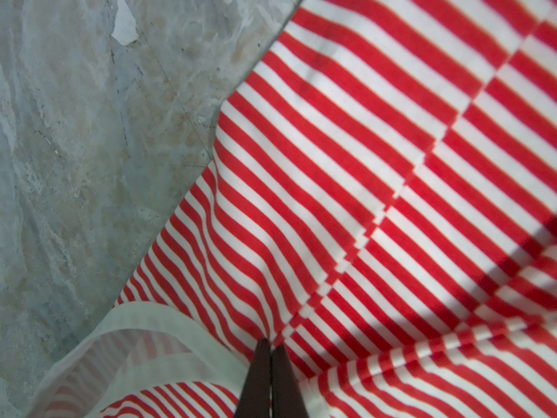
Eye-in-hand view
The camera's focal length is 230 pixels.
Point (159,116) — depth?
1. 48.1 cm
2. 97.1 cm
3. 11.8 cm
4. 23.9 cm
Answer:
3
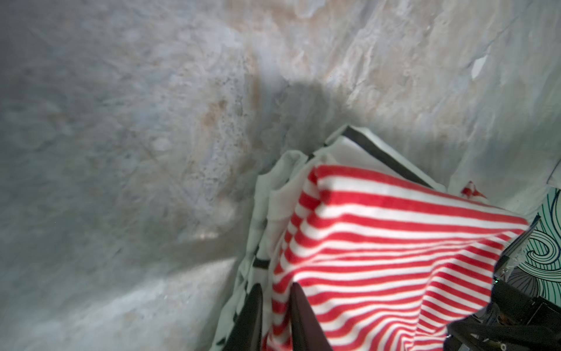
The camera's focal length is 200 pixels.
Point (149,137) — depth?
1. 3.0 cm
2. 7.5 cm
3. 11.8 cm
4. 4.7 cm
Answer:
2
